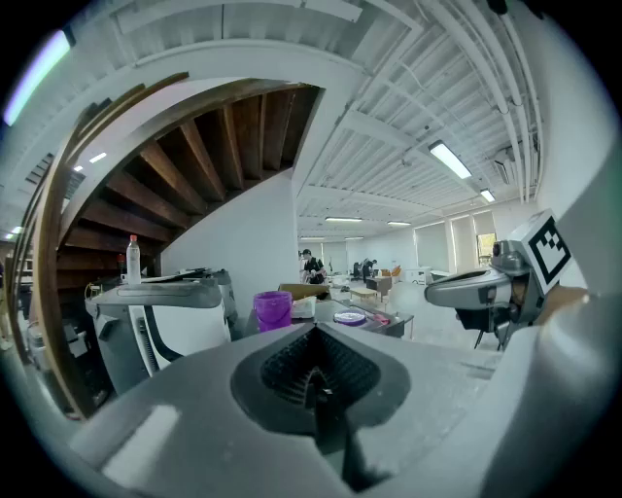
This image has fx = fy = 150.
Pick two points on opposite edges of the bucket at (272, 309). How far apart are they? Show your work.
Real span ~ 15.4 cm
Edge pixels: (254, 313), (292, 307)
Apparent span = sqrt((292 - 254)**2 + (313 - 307)**2) = 38 px
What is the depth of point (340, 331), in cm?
9.5
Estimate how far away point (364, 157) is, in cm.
184.5
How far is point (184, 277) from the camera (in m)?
0.59
